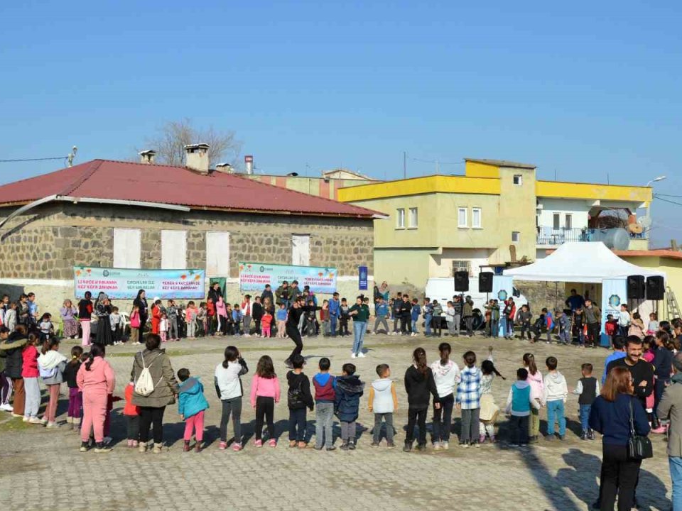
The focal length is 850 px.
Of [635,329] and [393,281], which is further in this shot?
[393,281]

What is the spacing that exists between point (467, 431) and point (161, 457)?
13.7ft

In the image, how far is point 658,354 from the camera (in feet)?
41.7

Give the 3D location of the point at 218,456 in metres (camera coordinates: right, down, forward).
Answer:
(-1.58, 2.59, 10.95)

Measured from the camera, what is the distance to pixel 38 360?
12.7 metres

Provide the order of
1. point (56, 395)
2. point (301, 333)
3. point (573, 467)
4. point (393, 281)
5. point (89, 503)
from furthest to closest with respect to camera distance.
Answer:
1. point (393, 281)
2. point (301, 333)
3. point (56, 395)
4. point (573, 467)
5. point (89, 503)

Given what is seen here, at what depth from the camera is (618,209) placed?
180ft

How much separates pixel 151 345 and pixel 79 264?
16.1m

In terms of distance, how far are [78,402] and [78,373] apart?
4.54ft

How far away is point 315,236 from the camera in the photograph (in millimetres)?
31131

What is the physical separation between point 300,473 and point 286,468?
28 centimetres

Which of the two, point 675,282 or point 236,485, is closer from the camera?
point 236,485

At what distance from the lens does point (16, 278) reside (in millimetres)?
27193

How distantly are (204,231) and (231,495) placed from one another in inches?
795

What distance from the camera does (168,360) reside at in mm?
11041

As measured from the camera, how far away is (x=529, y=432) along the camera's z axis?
39.9 ft

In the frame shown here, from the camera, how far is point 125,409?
11260mm

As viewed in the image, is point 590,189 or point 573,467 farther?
point 590,189

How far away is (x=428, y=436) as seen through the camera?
41.0 ft

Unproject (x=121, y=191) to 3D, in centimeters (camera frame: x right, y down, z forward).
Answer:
(-713, -206, 2767)

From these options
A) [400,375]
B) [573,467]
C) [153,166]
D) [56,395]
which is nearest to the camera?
[573,467]

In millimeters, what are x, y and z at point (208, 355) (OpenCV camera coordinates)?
(-3292, 2500, 21159)

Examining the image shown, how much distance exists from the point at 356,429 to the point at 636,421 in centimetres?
574
